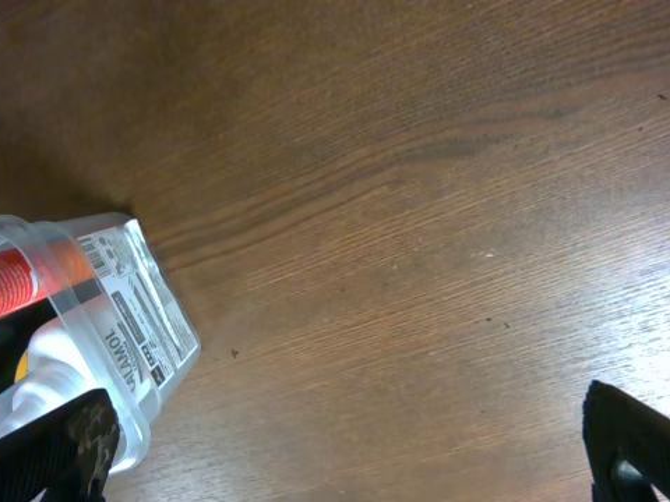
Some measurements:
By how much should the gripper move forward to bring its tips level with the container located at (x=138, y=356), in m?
0.118 m
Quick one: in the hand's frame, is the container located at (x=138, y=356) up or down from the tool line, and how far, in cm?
Down: 7.7 cm
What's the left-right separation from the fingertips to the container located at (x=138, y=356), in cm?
Left: 10.1 cm
